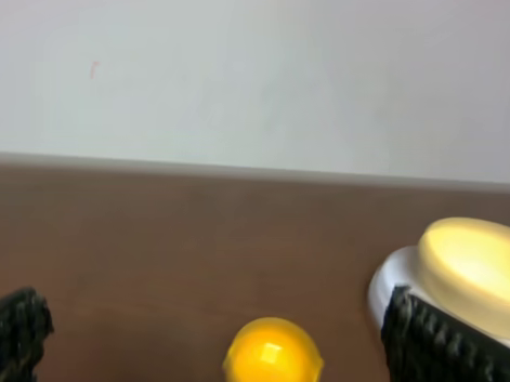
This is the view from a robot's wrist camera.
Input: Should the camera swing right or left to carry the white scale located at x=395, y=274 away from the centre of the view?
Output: left
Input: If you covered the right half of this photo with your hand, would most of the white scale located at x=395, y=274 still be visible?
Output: no
